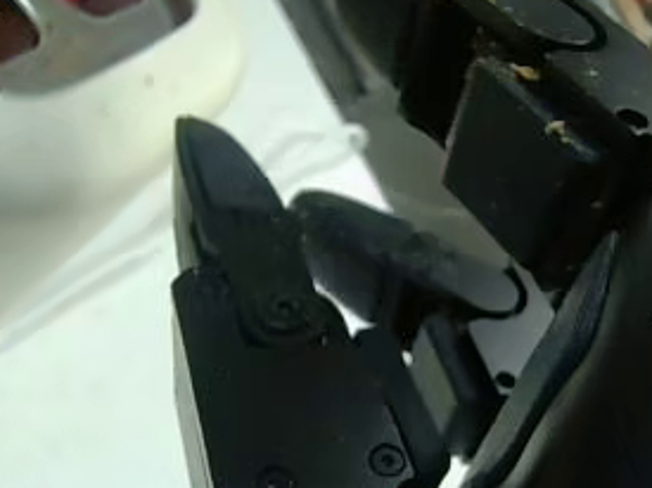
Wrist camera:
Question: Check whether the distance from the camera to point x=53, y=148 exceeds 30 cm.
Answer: no

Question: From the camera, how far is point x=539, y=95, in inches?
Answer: 3.7 in

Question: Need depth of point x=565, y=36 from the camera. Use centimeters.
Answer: 9.8 cm

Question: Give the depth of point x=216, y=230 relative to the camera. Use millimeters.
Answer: 99 mm

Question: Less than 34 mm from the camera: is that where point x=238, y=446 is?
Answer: no

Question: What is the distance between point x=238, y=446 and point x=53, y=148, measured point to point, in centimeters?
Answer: 7.8 cm

